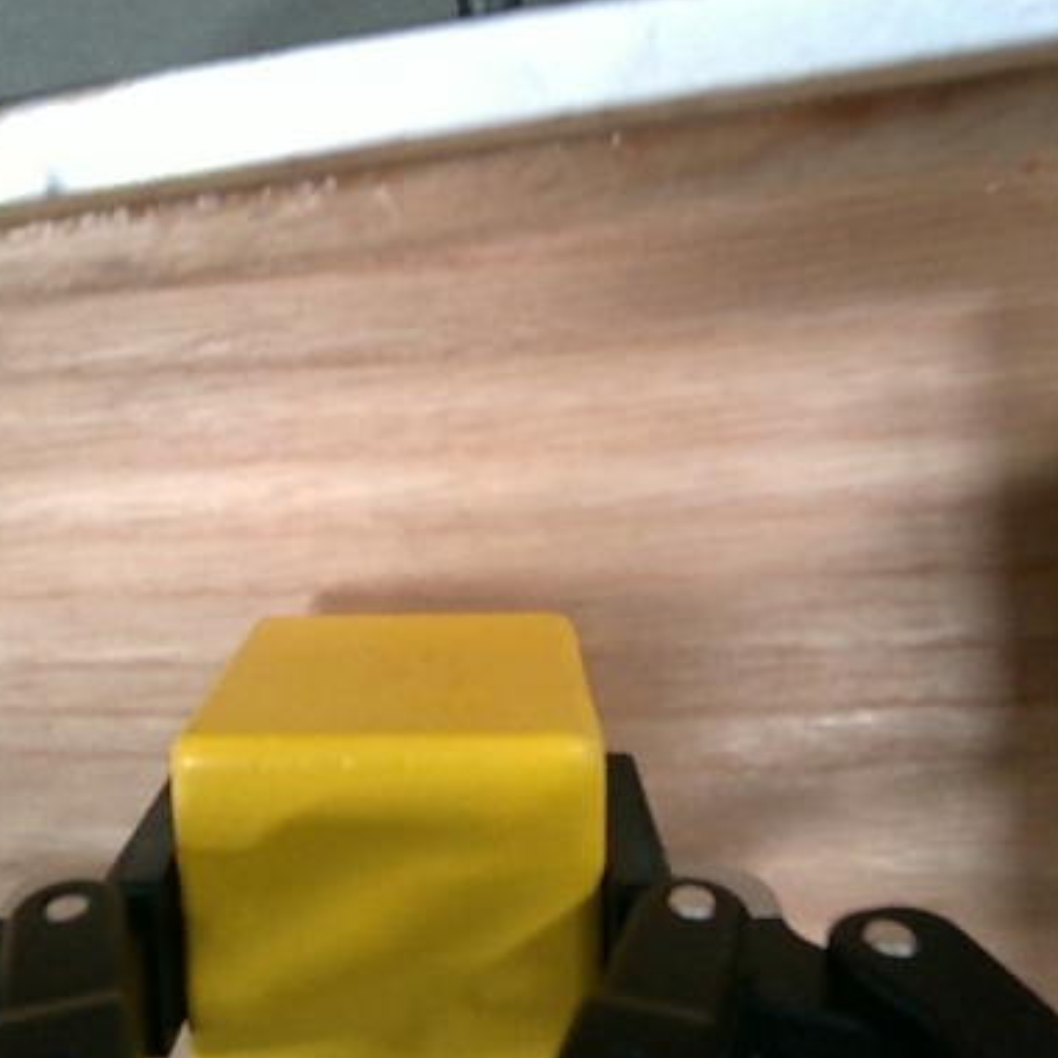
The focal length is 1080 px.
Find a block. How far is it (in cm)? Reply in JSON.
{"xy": [385, 872], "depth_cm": 11.6}
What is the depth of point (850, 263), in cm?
16.1
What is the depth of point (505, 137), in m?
0.104
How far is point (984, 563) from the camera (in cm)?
16.8
